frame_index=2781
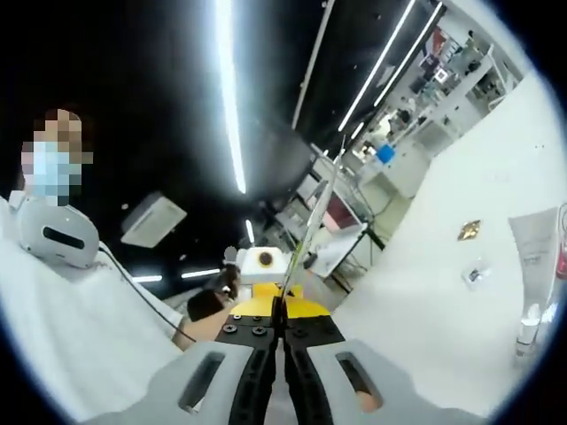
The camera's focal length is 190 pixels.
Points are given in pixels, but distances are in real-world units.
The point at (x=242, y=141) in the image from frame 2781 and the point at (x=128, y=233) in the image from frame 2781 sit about 2.22 m from each other.
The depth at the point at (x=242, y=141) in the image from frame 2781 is 2.55 m.
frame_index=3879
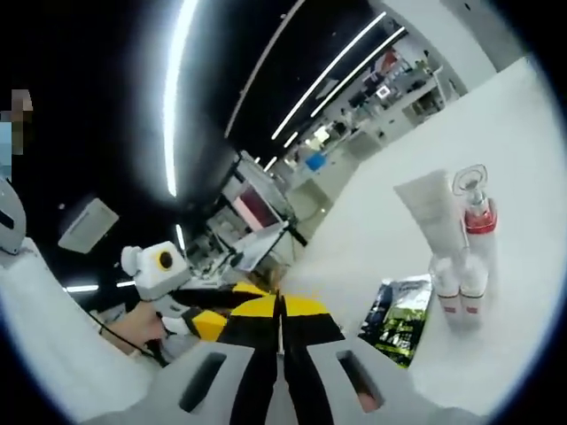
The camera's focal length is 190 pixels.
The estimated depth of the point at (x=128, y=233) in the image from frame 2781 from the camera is 2.09 m.
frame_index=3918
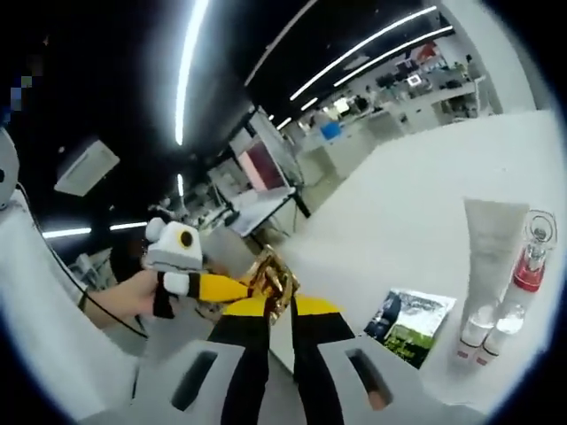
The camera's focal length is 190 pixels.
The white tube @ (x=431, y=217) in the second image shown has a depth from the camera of 0.14 m.
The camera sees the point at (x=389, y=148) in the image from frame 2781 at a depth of 2.61 m.
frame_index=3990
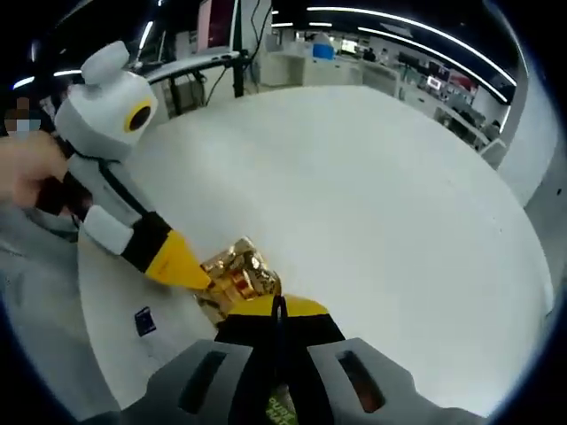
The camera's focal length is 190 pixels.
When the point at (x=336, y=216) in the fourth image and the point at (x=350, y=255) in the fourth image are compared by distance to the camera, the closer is the point at (x=350, y=255) in the fourth image.
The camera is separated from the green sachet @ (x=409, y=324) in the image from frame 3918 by 0.18 m.
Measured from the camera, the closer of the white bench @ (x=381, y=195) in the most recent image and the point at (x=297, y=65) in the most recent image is the white bench @ (x=381, y=195) in the most recent image.
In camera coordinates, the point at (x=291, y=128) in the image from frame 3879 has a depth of 5.05 m.
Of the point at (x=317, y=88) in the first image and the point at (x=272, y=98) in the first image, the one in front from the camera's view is the point at (x=272, y=98) in the first image.
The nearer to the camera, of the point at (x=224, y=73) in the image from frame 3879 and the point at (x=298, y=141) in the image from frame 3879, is the point at (x=224, y=73) in the image from frame 3879.
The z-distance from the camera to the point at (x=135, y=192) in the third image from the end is 2.68 m.
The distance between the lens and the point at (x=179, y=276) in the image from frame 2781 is 4.73 m.
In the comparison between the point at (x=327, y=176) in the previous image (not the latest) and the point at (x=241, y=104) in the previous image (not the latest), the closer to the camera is the point at (x=241, y=104) in the previous image (not the latest).
